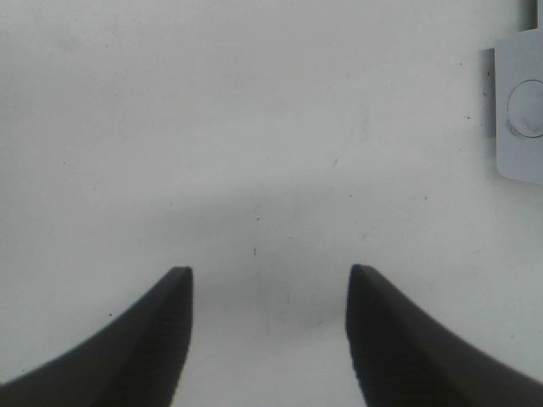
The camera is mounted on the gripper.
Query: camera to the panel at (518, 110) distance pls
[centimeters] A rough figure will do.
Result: Approx. 27 centimeters.
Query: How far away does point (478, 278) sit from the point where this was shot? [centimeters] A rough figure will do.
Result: Approx. 34 centimeters.
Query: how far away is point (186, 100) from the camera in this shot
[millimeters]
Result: Approx. 255 millimeters.
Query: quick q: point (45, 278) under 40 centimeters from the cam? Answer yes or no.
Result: Yes.
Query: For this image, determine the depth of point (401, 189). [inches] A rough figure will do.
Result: Approx. 12 inches.
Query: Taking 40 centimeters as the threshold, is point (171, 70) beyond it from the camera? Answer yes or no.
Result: No.
